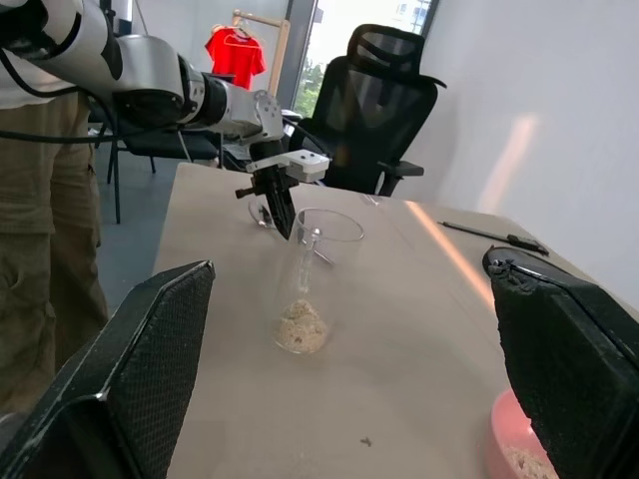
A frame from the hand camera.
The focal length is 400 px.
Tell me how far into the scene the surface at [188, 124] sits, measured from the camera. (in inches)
17.3
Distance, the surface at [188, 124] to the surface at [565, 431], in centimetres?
44.7
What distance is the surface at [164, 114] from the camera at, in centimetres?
39.5
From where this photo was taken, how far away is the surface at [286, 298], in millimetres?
432
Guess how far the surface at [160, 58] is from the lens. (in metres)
0.371
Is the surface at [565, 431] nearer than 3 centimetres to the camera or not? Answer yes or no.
no
